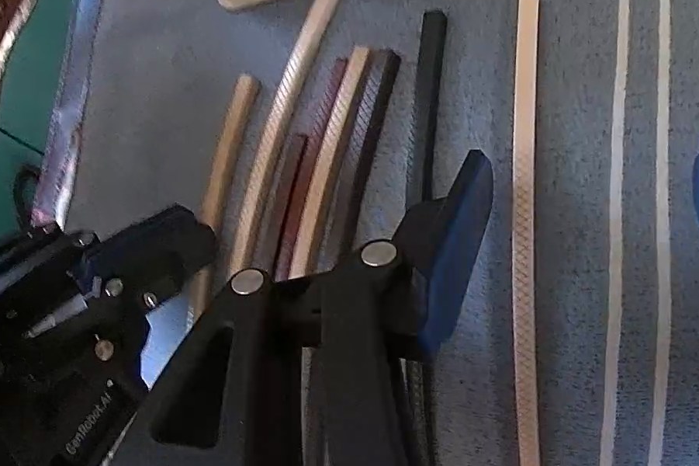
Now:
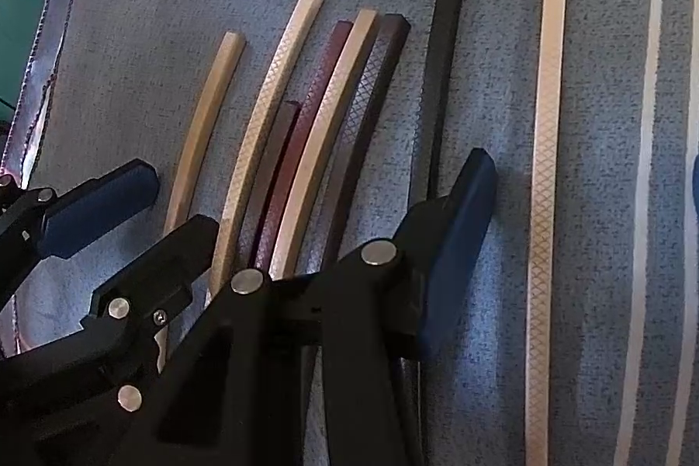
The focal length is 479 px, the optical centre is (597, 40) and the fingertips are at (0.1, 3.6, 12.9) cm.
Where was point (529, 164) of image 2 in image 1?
[510, 178]
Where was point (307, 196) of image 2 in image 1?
[318, 218]
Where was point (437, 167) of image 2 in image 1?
[429, 183]
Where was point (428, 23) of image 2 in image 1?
[416, 55]
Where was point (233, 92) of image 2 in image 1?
[250, 129]
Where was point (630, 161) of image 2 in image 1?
[603, 172]
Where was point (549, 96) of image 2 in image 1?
[525, 117]
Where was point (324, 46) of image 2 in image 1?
[325, 81]
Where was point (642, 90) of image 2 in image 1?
[612, 105]
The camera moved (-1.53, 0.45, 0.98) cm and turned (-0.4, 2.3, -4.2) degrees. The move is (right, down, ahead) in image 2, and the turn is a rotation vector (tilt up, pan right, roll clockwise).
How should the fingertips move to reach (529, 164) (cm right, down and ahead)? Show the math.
Same point in image 1: (510, 178)
Lens distortion: small
Corrected for the turn = (510, 178) rotated by (0.4, -2.3, 4.2) degrees = (480, 168)
Shift in x = 480 - 529 = -49 px
Pixels from centre = 480 - 597 = -117 px
Depth = (focal length * move right - pixels from centre * move ahead) / shift = (479 * (-1.53) - (-117) * 0.98) / (-49) = (-732.87 - (-114.66)) / (-49) = -618.21 / (-49) = 12.6 cm
Right of the camera = (x - centre x) * depth / focal length = (529 - 597) * 12.6 / 479 = -1.8 cm
Down from the camera = (y - centre y) * depth / focal length = (164 - 40) * 12.6 / 479 = 3.3 cm
From the fingertips = (right, down, depth) - fingertips = (-1.8, 3.3, 12.6) - (0.1, 3.6, 12.9) = (-1.9, -0.3, -0.3) cm
Is that point where the fingertips would close? yes
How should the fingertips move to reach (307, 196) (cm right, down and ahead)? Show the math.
Same point in image 1: (318, 218)
Lens distortion: too large to triangulate
Depth ~ 11.2 cm
Right of the camera ~ -8.2 cm
Down from the camera ~ 4.4 cm
From the fingertips = (right, down, depth) - fingertips = (-8.2, 4.4, 11.2) - (0.1, 3.6, 12.9) = (-8.3, 0.8, -1.7) cm
Is that point where the fingertips would close? no
